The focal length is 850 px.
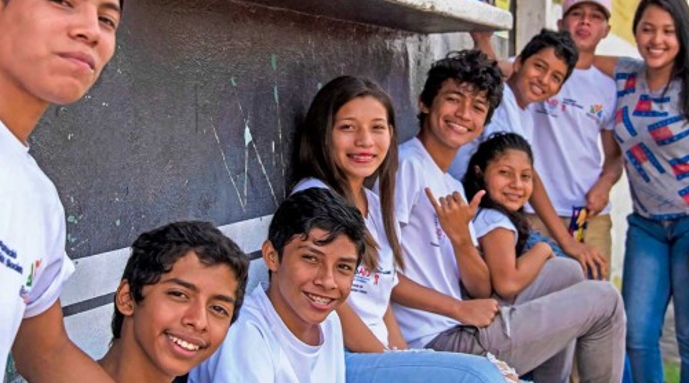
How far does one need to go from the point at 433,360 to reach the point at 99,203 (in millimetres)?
1066

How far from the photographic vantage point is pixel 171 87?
2344mm

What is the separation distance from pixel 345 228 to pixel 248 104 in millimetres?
614

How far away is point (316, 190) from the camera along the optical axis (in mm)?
2460

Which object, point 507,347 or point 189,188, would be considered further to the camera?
point 507,347

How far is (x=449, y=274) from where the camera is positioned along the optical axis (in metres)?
3.25

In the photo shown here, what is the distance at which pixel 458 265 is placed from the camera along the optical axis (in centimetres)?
326

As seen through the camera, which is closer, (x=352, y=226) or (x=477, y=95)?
(x=352, y=226)

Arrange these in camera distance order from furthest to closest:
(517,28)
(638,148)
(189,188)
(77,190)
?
(517,28), (638,148), (189,188), (77,190)

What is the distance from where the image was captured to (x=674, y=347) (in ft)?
23.4

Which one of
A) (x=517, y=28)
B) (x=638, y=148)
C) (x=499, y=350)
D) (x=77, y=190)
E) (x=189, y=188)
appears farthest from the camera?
(x=517, y=28)

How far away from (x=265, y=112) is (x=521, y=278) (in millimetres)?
1250

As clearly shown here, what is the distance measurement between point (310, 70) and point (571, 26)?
1682 millimetres

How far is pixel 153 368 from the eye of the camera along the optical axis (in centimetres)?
183

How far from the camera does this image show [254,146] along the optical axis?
109 inches

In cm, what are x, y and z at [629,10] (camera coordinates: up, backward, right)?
(230, -1069, 361)

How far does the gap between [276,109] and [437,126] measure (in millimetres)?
722

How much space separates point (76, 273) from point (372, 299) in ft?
3.56

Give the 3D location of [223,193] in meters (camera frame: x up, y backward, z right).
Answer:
(-0.01, -2.62, -0.37)

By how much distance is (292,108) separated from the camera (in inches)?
117

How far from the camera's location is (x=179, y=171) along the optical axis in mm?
2409

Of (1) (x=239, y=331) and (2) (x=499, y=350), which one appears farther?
(2) (x=499, y=350)

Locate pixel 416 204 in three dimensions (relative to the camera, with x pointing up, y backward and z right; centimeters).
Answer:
(-5, -319, 27)
